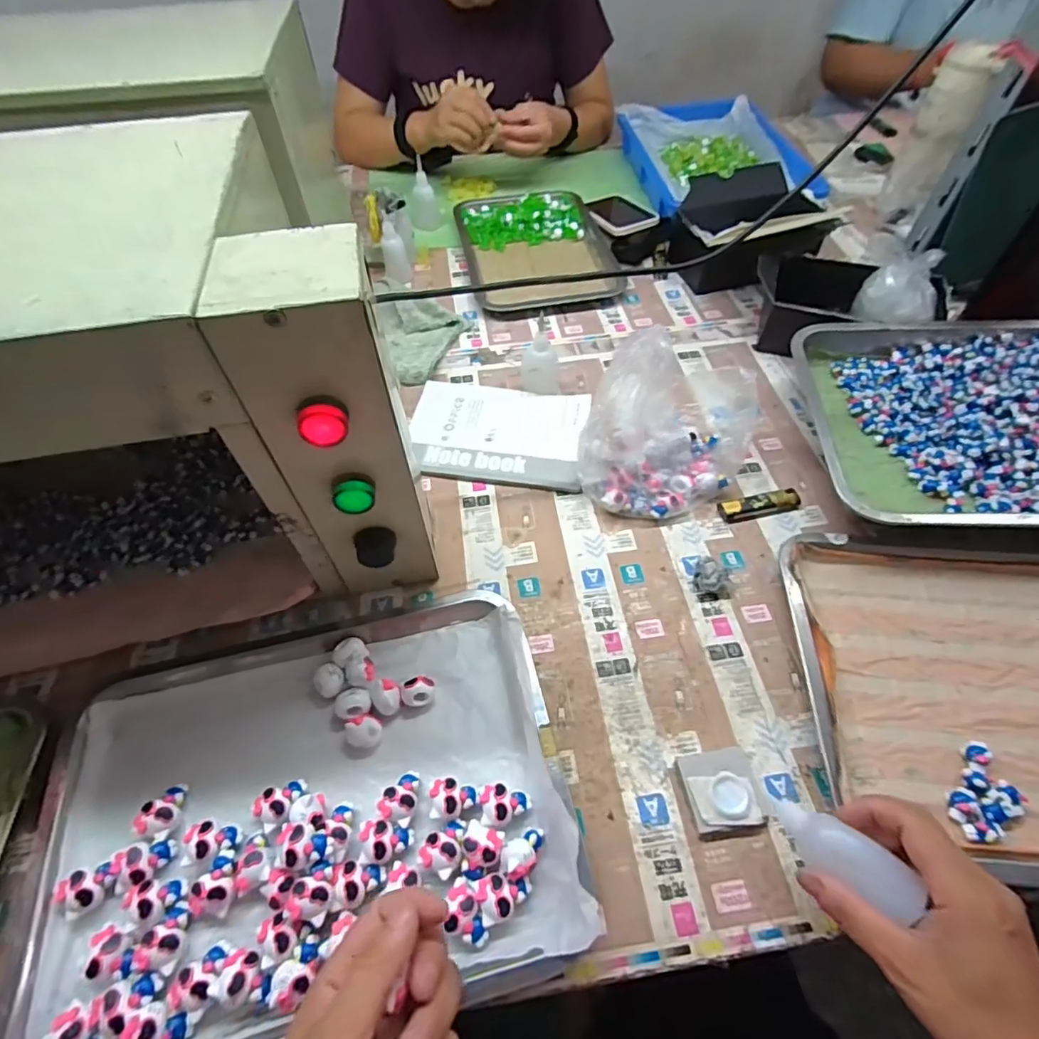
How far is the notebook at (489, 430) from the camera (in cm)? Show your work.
Endpoints: (409, 424), (578, 443)
True size ~ 19.1 cm
Size in the image = sqrt((578 - 409)**2 + (443 - 424)**2) = 170 px
Focal length ~ 540 px
Depth = focal length * true size / size in the image = 540 * 19.1 / 170 = 60.7 cm
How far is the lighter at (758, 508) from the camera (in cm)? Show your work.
Endpoints: (719, 514), (800, 497)
True size ~ 8.2 cm
Size in the image = sqrt((800 - 719)**2 + (514 - 497)**2) = 83 px
Depth = focal length * true size / size in the image = 540 * 8.2 / 83 = 53.3 cm
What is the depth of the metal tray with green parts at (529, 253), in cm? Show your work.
Endpoints: (467, 264), (607, 241)
True size ~ 21.5 cm
Size in the image = sqrt((607 - 467)**2 + (264 - 241)**2) = 142 px
Depth = focal length * true size / size in the image = 540 * 21.5 / 142 = 81.8 cm
